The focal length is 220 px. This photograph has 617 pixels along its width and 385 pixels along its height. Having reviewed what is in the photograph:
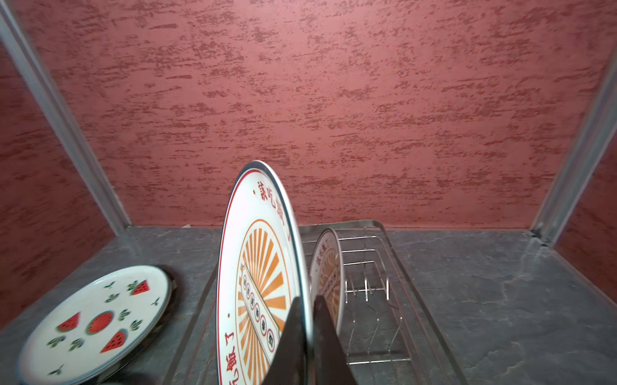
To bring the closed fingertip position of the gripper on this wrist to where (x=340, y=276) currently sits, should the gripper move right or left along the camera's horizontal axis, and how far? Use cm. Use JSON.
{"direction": "right", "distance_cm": 4.3}

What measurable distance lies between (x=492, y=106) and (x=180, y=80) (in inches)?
26.12

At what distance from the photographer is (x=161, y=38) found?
0.45m

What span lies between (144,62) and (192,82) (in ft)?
0.37

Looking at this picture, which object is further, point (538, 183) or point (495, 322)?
point (538, 183)

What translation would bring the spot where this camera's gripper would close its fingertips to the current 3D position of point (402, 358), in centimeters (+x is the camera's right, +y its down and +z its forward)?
(14.8, 19.2, 23.1)

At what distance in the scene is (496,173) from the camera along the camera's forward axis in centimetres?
49.6

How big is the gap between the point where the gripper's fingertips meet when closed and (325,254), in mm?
276

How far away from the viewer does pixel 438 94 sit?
1.430 feet

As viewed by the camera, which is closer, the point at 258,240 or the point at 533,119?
the point at 258,240

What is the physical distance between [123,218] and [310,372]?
2.867ft

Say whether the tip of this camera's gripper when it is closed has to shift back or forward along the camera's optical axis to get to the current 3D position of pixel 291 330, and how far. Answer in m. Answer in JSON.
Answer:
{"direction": "back", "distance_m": 0.020}

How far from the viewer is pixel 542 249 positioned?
0.47 m

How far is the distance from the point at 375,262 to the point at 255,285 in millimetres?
381

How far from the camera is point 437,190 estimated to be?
53.1cm

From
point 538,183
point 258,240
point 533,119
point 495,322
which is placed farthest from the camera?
point 538,183

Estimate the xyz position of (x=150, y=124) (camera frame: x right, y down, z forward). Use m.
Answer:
(-0.391, -0.150, 0.548)

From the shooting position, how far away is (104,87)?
52.1cm

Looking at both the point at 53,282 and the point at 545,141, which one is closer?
the point at 545,141

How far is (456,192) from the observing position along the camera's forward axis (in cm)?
52.8

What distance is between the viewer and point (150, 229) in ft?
2.19

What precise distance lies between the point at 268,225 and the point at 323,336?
0.09m

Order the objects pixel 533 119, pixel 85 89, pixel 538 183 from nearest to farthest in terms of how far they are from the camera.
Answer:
pixel 533 119
pixel 538 183
pixel 85 89

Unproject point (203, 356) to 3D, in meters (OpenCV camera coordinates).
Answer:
(-0.167, 0.261, 0.356)

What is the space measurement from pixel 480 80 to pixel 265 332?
0.54m

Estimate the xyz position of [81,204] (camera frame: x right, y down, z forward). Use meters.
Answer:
(-0.636, 0.046, 0.614)

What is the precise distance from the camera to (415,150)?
1.615 feet
